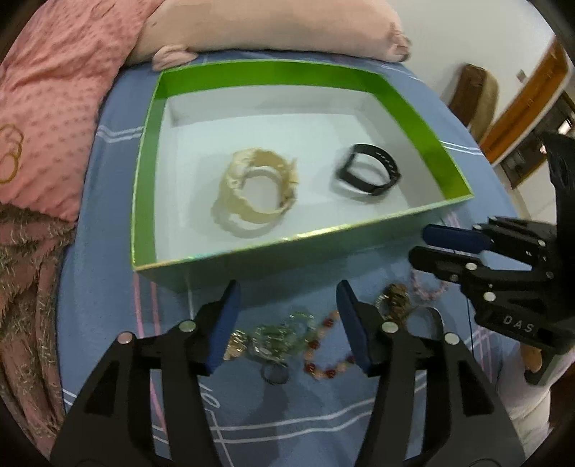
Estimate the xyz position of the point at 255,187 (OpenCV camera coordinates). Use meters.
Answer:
(-0.030, -0.039, 0.202)

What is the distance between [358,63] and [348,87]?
28.1 centimetres

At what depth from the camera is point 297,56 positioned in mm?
351

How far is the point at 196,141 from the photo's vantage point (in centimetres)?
21.4

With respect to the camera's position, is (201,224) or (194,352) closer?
(194,352)

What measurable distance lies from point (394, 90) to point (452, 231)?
0.198 m

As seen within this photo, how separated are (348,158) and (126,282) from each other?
0.756 ft

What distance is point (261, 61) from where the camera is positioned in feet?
0.612

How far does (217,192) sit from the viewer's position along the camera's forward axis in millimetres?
193

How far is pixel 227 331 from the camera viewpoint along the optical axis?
0.087 m

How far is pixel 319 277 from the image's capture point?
0.178m

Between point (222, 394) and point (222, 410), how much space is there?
0.048 feet

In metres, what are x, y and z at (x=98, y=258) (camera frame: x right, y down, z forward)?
(-0.173, 0.027, 0.145)

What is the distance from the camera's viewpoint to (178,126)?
220mm

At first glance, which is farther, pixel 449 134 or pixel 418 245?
pixel 449 134

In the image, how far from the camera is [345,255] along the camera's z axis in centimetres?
19.0

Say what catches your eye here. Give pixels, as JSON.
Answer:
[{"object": "red bead bracelet", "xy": [321, 346]}]

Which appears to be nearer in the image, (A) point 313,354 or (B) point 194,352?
(B) point 194,352
